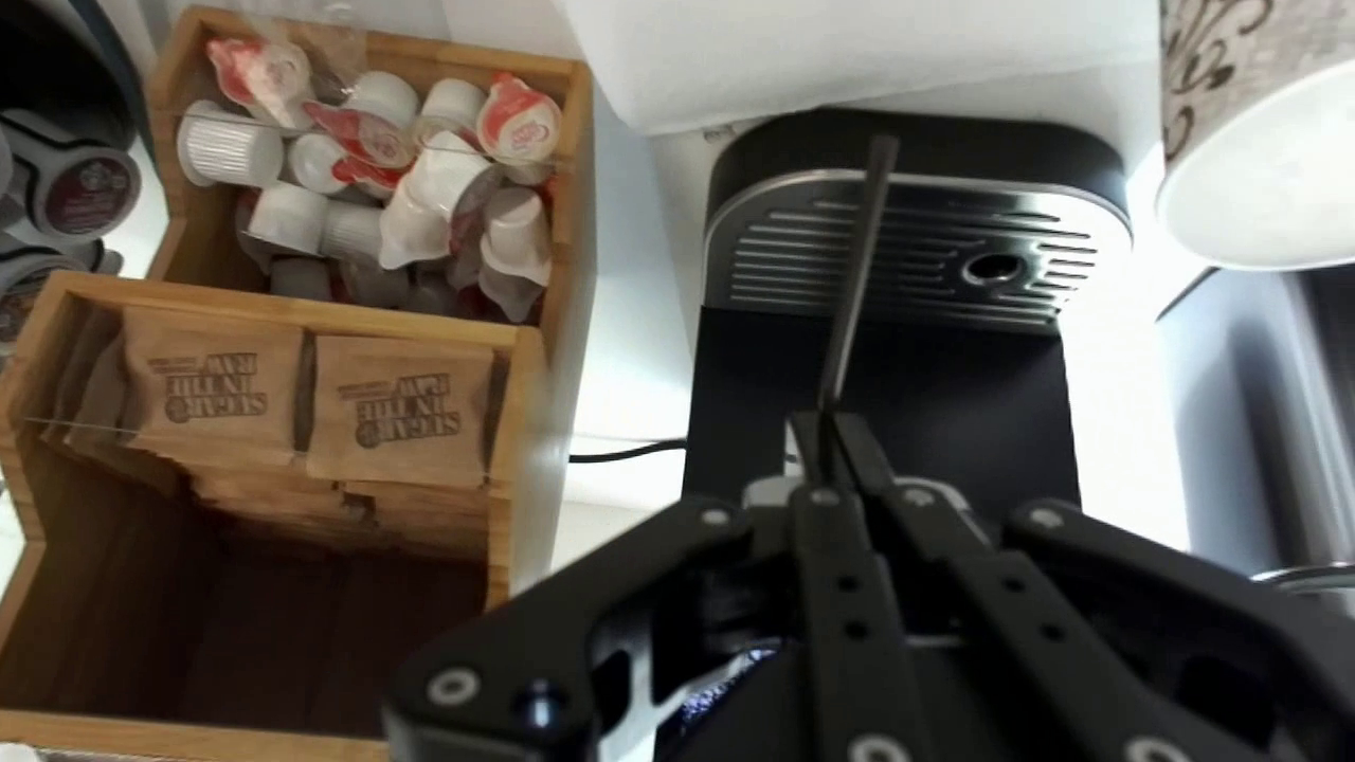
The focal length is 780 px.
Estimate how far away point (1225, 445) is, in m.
0.397
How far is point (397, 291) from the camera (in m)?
0.408
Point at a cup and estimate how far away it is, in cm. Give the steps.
Pixel: (228, 144)
Edges: (215, 183), (242, 117)
Size in the image = sqrt((242 - 215)^2 + (183 - 117)^2) = 71 px
Actual size ≈ 3.0 cm
Distance = focal length * actual size / size in the image = 780 * 3.0 / 71 = 33.0 cm
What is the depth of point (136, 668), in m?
0.330
